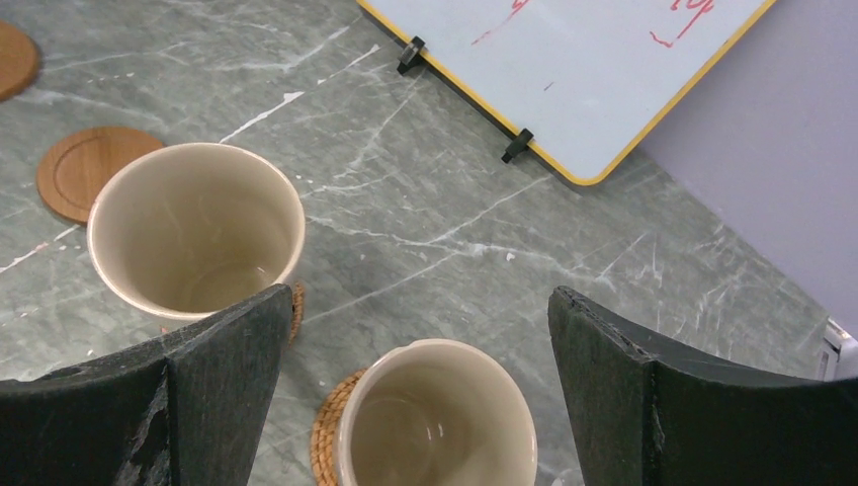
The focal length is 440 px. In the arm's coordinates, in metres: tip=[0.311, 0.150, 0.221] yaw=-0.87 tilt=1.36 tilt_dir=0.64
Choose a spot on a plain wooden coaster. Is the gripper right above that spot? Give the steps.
Plain wooden coaster: pixel (90, 154)
Going straight down, the gripper lands at: (350, 389)
Error right in the picture ≈ -0.218 m
Error up in the picture ≈ 0.163 m
Picture right, in the arm's axes = (cos(yaw), sin(yaw)) = (cos(-0.87), sin(-0.87)) = (0.645, -0.764)
Picture up, in the arm's axes = (-sin(yaw), cos(yaw)) = (0.764, 0.645)
Move = error right × picture right + error up × picture up = -0.218 × (0.645, -0.764) + 0.163 × (0.764, 0.645) = (-0.016, 0.272) m
New position = tip + move = (0.311, 0.150) + (-0.016, 0.272) = (0.295, 0.422) m
Distance to move = √((-0.016)² + 0.272²) = 0.272 m
Lined up (within 0.02 m)? 0.272 ≥ 0.02, so no
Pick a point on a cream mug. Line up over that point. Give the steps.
Cream mug: pixel (436, 429)
Going straight down, the gripper lands at: (350, 389)
Error right in the picture ≈ 0.062 m
Error up in the picture ≈ -0.027 m
Picture right, in the arm's axes = (cos(yaw), sin(yaw)) = (cos(-0.87), sin(-0.87)) = (0.645, -0.764)
Picture up, in the arm's axes = (-sin(yaw), cos(yaw)) = (0.764, 0.645)
Move = error right × picture right + error up × picture up = 0.062 × (0.645, -0.764) + (-0.027) × (0.764, 0.645) = (0.019, -0.065) m
New position = tip + move = (0.311, 0.150) + (0.019, -0.065) = (0.330, 0.085) m
Distance to move = √(0.019² + (-0.065)²) = 0.068 m
Lined up to begin with (within 0.02 m)? 0.068 ≥ 0.02, so no
